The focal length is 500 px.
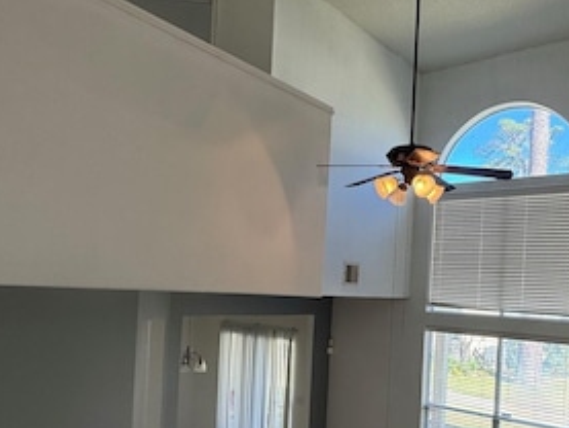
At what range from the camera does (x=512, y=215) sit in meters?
5.56

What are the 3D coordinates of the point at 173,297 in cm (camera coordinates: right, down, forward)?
(-108, 88, 500)

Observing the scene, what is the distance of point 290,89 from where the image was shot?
354 cm

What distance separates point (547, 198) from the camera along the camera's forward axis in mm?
5341

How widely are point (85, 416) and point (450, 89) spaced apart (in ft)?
17.7

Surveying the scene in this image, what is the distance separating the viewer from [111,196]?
2505 mm

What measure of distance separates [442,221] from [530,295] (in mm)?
1395

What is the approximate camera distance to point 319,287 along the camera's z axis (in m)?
3.67

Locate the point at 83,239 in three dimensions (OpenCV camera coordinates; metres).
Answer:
(-0.91, 0.15, 2.38)

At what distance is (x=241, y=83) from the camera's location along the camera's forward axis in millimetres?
3220

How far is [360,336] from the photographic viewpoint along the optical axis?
258 inches

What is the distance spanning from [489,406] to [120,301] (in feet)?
13.8

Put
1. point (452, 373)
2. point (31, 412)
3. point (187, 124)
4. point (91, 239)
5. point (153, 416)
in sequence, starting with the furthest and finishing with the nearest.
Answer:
point (452, 373), point (153, 416), point (31, 412), point (187, 124), point (91, 239)

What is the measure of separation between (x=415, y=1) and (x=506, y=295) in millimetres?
3188

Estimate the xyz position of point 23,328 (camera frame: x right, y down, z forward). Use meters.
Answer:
(-1.76, 0.82, 3.45)

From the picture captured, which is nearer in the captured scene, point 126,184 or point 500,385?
point 126,184

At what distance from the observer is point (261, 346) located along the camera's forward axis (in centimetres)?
797

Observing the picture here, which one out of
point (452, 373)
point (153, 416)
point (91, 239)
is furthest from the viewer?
point (452, 373)

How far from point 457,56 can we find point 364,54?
1.18 metres

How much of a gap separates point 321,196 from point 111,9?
5.87ft

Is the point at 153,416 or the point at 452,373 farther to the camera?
the point at 452,373

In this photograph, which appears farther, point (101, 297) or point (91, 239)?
point (101, 297)

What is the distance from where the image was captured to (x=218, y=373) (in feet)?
28.0
